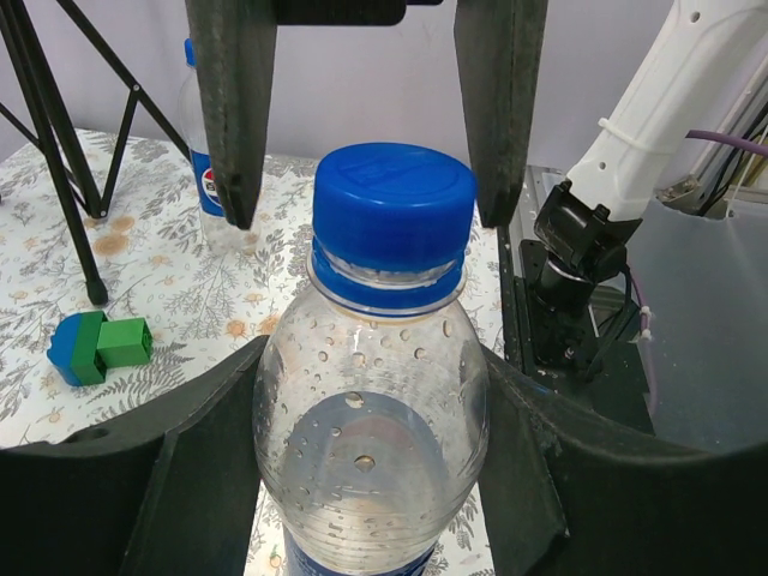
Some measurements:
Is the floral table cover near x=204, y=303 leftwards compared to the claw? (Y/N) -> Y
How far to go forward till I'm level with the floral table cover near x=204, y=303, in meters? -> 0.234 meters
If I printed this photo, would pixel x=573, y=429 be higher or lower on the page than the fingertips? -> lower
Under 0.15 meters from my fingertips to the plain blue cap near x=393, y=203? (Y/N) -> Y
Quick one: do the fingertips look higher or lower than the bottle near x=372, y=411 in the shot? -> higher
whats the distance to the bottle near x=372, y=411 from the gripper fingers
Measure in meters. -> 0.054 meters
